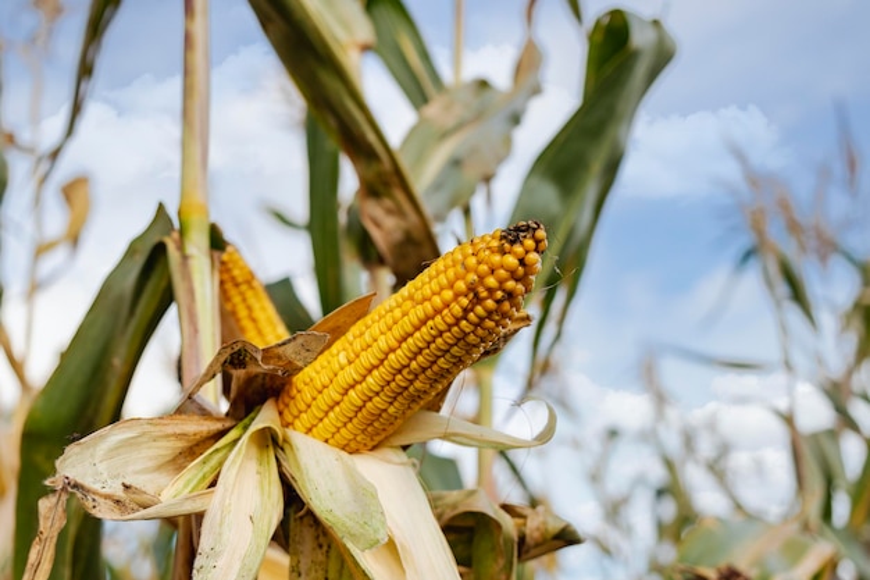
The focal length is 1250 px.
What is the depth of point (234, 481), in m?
0.62
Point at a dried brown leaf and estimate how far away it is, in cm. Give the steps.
Pixel: (259, 365)
Opposite edges: (184, 391), (327, 341)
Size in pixels = √((327 − 184)² + (391 − 341)²) = 151 px
Actual size ≈ 7.7 cm
Depth = focal length × actual size / size in pixels = 1250 × 7.7 / 151 = 63.7 cm
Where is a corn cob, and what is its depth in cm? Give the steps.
Pixel: (414, 341)
Opposite edges: (298, 430), (545, 232)
Size in pixels = √((545 − 298)² + (430 − 232)²) = 317 px
Actual size ≈ 15.8 cm
Depth = focal length × actual size / size in pixels = 1250 × 15.8 / 317 = 62.3 cm
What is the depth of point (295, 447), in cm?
64.4
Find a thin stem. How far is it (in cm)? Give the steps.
Pixel: (485, 422)
Opposite edges: (485, 362), (487, 494)
Size in pixels = √((487 − 485)² + (494 − 362)²) = 132 px
Actual size ≈ 10.6 cm
Depth = focal length × actual size / size in pixels = 1250 × 10.6 / 132 = 100.4 cm
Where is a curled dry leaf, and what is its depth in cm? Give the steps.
Pixel: (134, 461)
Opposite edges: (54, 487), (232, 420)
Size in pixels = √((232 − 54)² + (487 − 420)²) = 190 px
Actual size ≈ 9.3 cm
Depth = focal length × actual size / size in pixels = 1250 × 9.3 / 190 = 61.2 cm
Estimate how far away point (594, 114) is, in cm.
102.0
